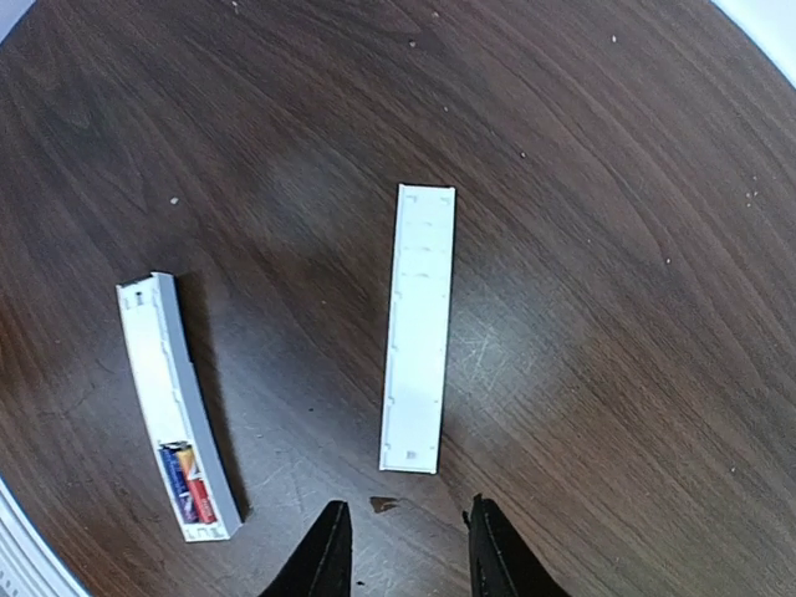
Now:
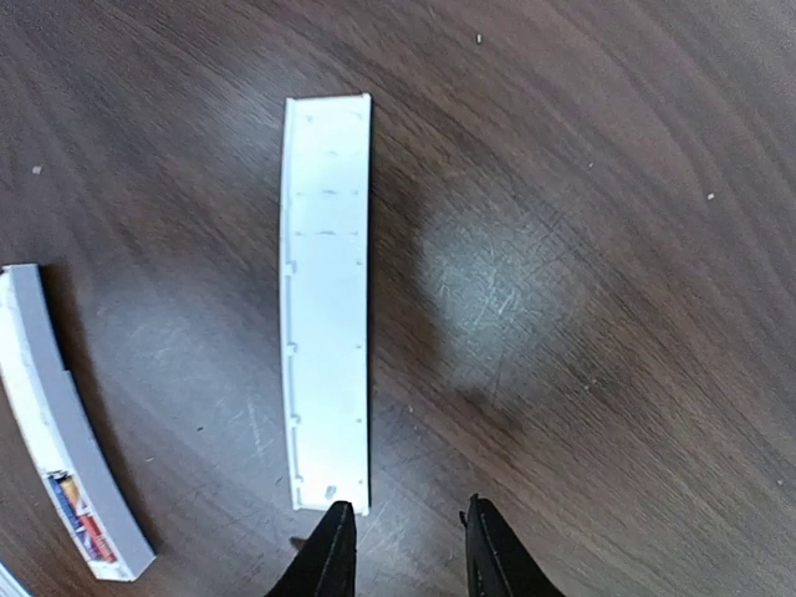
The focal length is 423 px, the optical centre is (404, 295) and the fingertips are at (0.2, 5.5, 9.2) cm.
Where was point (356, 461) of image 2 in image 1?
[431, 432]
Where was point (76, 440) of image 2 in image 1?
[196, 418]
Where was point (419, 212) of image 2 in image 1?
[482, 266]
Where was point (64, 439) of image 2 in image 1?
[188, 415]
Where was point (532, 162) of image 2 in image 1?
[552, 238]
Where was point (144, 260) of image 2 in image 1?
[280, 283]
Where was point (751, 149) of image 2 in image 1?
[700, 228]
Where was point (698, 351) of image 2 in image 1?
[659, 364]
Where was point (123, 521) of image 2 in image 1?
[222, 488]
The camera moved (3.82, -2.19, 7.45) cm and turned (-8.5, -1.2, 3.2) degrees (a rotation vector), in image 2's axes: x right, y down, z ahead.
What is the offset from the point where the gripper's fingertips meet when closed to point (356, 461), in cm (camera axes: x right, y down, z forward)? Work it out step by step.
Same point in image 1: (431, 432)
Lens distortion: small
With the camera's turn undone = (431, 432) rotated by (8.5, 1.2, -3.2) degrees = (444, 364)
Shift in y = 364 - 461 = -97 px
Pixels from centre = 364 - 295 = 69 px
Depth = (focal length * move down - pixels from centre * move ahead) / shift = (423 * (-2.19) - 69 * 7.45) / (-97) = (-926.37 - 514.05) / (-97) = -1440.42 / (-97) = 14.8 cm
Right of the camera ~ -1.8 cm
Down from the camera ~ 6.2 cm
From the fingertips = (right, down, depth) - fingertips = (-1.8, 6.2, 14.8) - (0.2, 5.5, 9.2) = (-2.0, 0.7, 5.6) cm
Between the fingers? no
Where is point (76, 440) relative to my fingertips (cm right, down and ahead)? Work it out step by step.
Same point in image 1: (196, 418)
Lens distortion: too large to triangulate
Depth by eye ~ 13.7 cm
Right of the camera ~ -14.2 cm
Down from the camera ~ 6.3 cm
From the fingertips = (right, down, depth) - fingertips = (-14.2, 6.3, 13.7) - (0.2, 5.5, 9.2) = (-14.4, 0.8, 4.5) cm
Between the fingers? no
